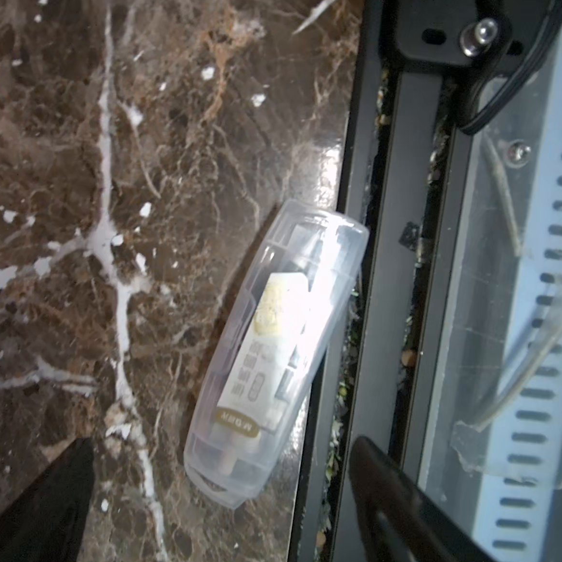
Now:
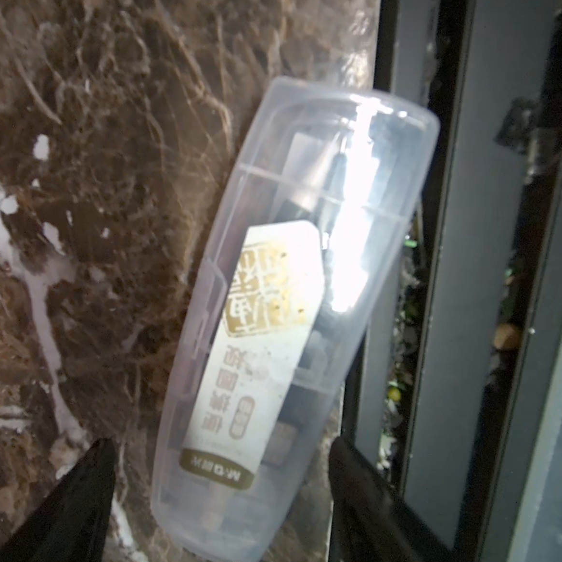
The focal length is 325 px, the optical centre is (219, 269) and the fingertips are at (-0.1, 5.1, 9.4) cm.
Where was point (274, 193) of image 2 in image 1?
[282, 256]
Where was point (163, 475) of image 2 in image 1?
[200, 426]
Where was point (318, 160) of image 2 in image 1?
[308, 242]
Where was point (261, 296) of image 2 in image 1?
[274, 312]
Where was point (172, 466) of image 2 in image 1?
[207, 419]
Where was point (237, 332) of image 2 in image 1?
[259, 332]
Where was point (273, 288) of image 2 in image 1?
[280, 309]
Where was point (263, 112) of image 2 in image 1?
[281, 214]
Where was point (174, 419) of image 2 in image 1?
[213, 387]
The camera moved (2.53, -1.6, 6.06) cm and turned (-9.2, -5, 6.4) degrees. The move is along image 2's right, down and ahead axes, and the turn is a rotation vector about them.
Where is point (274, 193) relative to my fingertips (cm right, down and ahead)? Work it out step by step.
Same point in image 1: (282, 256)
Lens distortion: small
Without the rotation = (282, 256) rotated by (9.2, 5, -6.4) degrees = (309, 193)
Shift in x = 309 − 274 = 35 px
Pixels from centre = 309 − 219 = 90 px
Depth = (focal length × move right − pixels from centre × move ahead) / shift = (325 × 2.53 − 90 × 6.06) / 35 = (822.25 − 545.4) / 35 = 276.85 / 35 = 7.9 cm
Right of the camera ≈ 1.4 cm
Down from the camera ≈ -1.7 cm
Offset = (right, down, depth) − fingertips = (1.4, -1.7, 7.9) − (-0.1, 5.1, 9.4) = (1.5, -6.8, -1.5) cm
Would closing now pinch that exact spot? no
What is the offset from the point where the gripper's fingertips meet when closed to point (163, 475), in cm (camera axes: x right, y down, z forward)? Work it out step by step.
Same point in image 1: (200, 426)
Lens distortion: small
Without the rotation = (200, 426) rotated by (9.2, 5, -6.4) degrees = (242, 365)
Shift in y = 365 − 475 = -110 px
Pixels from centre = 365 − 269 = 96 px
Depth = (focal length × move down − pixels from centre × move ahead) / shift = (325 × (-1.6) − 96 × 6.06) / (-110) = (-520 − 581.76) / (-110) = -1101.76 / (-110) = 10.0 cm
Right of the camera ≈ -1.7 cm
Down from the camera ≈ 5.9 cm
Offset = (right, down, depth) − fingertips = (-1.7, 5.9, 10.0) − (-0.1, 5.1, 9.4) = (-1.6, 0.8, 0.6) cm
Would closing now pinch that exact spot? maybe
